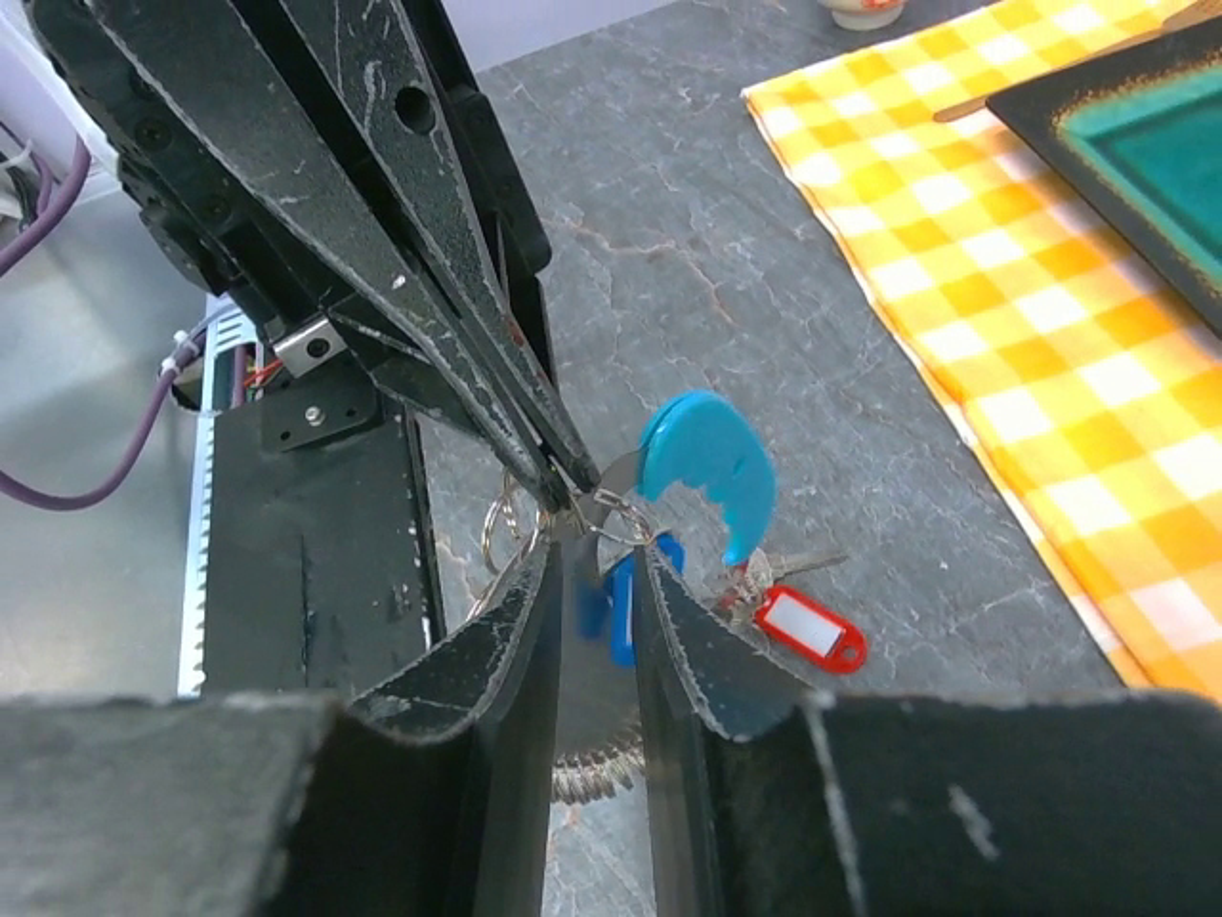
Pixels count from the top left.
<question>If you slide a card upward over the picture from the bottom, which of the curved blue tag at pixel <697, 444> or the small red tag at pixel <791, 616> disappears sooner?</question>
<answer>the small red tag</answer>
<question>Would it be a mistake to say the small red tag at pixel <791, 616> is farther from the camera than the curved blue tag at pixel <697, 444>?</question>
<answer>no</answer>
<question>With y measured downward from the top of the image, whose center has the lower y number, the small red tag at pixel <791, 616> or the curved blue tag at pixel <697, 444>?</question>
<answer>the curved blue tag</answer>
